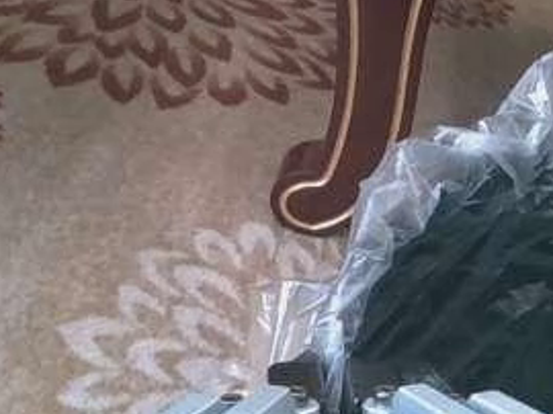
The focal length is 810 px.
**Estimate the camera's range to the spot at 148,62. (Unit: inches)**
The camera is 34.5 in from the spot at 148,62.

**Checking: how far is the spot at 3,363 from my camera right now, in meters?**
Around 0.558 m.

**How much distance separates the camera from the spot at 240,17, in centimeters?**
Roughly 100.4 cm.

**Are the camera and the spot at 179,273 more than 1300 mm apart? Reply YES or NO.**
NO.

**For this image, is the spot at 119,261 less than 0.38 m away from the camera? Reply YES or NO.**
NO.

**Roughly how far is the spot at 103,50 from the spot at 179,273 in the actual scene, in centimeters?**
I'd say 32.4 cm.

